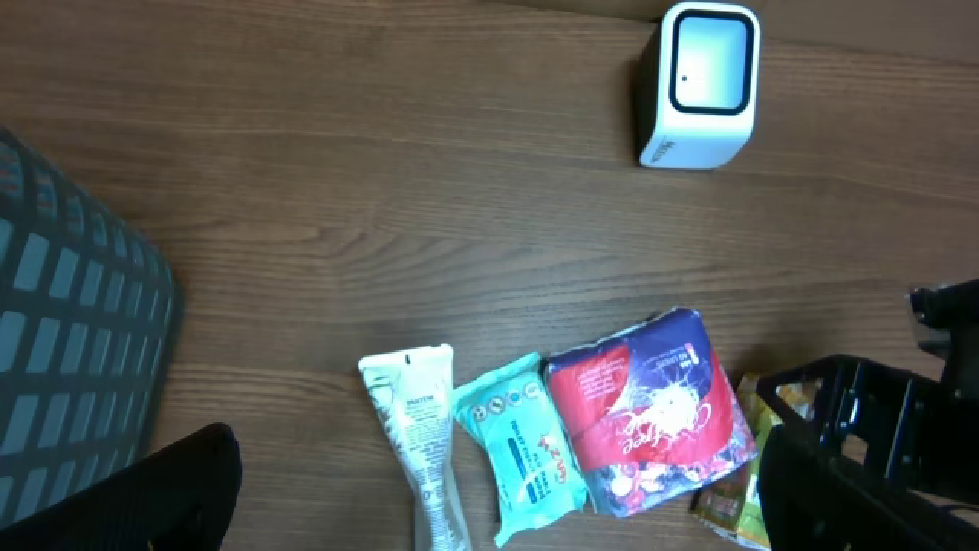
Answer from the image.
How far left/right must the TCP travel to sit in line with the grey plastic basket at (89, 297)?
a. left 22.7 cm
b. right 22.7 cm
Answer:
a
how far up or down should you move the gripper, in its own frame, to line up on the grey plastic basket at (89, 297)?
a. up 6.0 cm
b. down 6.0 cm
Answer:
b
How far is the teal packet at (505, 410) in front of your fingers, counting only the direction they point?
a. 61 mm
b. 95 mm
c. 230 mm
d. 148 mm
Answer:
c
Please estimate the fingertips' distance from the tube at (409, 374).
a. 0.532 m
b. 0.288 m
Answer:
b
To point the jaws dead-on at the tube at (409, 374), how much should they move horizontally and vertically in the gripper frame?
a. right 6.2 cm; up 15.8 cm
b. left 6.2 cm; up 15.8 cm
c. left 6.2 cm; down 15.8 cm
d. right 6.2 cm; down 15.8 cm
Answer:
c
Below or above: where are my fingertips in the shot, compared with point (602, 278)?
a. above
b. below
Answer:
b
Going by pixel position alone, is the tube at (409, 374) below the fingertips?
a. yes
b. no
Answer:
b
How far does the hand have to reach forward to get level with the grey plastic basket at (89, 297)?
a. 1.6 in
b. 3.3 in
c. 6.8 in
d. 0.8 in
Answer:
c
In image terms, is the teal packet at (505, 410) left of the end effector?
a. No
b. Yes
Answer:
a
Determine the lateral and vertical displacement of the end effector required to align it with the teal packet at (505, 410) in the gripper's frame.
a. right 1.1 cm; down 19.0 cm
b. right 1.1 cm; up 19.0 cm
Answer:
a
